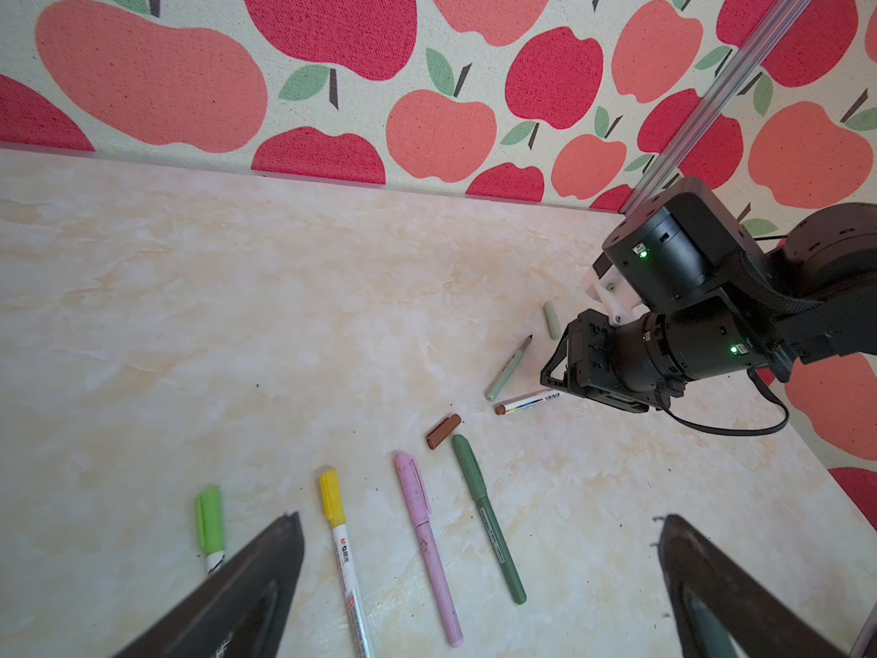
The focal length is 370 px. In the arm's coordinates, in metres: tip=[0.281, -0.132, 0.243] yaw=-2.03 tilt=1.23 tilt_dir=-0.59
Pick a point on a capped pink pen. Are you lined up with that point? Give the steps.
Capped pink pen: pixel (425, 542)
Where the gripper would land if lowered straight down: (357, 626)
Error right in the picture ≈ 0.043 m
Error up in the picture ≈ 0.051 m
Picture right, in the arm's axes = (cos(yaw), sin(yaw)) = (cos(-2.03), sin(-2.03)) = (-0.443, -0.896)
Picture up, in the arm's axes = (-sin(yaw), cos(yaw)) = (0.896, -0.443)
Move = error right · picture right + error up · picture up = 0.043 · (-0.443, -0.896) + 0.051 · (0.896, -0.443) = (0.027, -0.061) m
Goal = tip + move = (0.281, -0.132) + (0.027, -0.061) = (0.308, -0.193) m
Length of the move = √(0.027² + (-0.061)²) = 0.067 m
Lined up (within 0.02 m)? 0.067 ≥ 0.02, so no
